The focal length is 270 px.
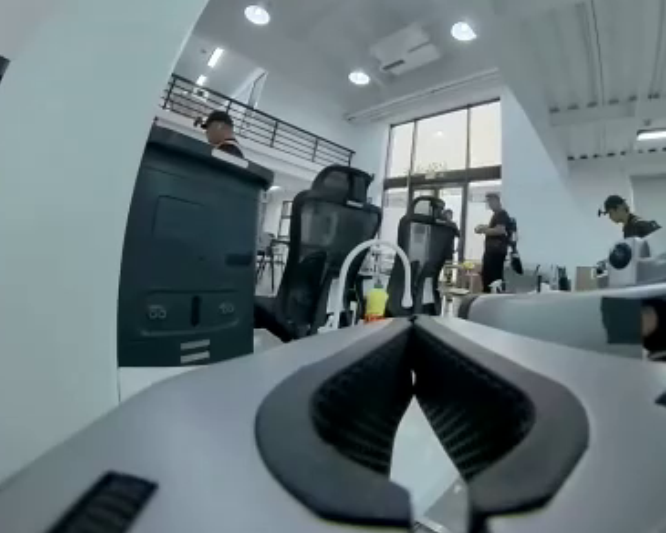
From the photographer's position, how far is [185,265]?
2.565 feet

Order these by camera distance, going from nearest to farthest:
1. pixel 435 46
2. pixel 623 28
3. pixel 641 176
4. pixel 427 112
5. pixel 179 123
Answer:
pixel 623 28
pixel 641 176
pixel 435 46
pixel 179 123
pixel 427 112

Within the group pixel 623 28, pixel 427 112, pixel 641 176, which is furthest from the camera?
pixel 427 112

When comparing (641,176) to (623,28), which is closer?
(623,28)

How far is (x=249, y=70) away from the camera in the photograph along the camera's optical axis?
5075 mm

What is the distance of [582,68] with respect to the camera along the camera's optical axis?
4.396 ft

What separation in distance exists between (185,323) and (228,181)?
43.5 cm

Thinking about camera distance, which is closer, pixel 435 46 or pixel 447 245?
pixel 447 245

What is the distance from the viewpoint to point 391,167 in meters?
6.49

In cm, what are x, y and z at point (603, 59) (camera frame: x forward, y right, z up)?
(112.4, 221.2, 165.2)

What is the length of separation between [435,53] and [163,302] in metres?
5.52

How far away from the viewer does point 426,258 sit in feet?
5.15

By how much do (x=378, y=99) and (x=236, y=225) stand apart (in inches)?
246.52

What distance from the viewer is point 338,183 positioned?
116.6 centimetres

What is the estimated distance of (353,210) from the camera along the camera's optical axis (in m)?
1.22

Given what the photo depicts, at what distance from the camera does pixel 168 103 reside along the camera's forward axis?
169.53 inches

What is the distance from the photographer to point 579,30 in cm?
97.8

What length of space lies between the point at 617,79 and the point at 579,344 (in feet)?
10.55

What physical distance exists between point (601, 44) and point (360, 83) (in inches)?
206.74

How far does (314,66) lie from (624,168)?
21.518 feet

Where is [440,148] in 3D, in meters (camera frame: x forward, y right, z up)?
(5.439, 2.365, 2.618)

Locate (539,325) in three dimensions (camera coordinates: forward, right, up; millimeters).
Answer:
(89, 77, -28)

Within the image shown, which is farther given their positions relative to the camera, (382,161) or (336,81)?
(382,161)
